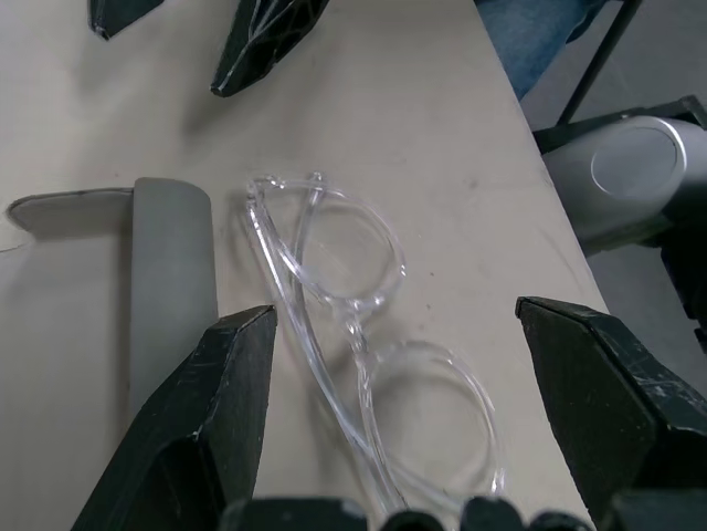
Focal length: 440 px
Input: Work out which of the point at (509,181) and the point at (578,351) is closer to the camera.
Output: point at (578,351)
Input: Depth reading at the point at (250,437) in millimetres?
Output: 78
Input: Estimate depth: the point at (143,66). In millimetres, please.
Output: 168
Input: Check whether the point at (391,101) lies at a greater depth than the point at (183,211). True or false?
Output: true
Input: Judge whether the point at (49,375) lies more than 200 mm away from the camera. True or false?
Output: false
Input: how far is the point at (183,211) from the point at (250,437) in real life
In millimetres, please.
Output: 79
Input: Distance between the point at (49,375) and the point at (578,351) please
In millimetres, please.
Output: 141
